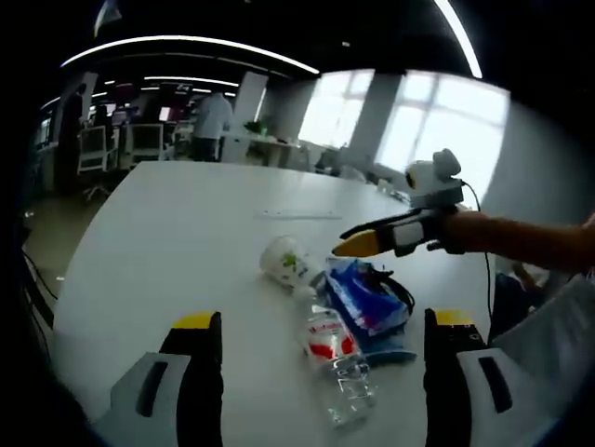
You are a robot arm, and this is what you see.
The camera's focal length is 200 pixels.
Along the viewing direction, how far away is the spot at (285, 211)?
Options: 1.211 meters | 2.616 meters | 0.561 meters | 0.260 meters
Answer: 0.561 meters
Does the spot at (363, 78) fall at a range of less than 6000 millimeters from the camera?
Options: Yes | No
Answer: Yes
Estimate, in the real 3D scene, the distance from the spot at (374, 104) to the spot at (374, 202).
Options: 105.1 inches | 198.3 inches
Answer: 105.1 inches
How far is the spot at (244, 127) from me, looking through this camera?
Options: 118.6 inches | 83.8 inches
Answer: 118.6 inches
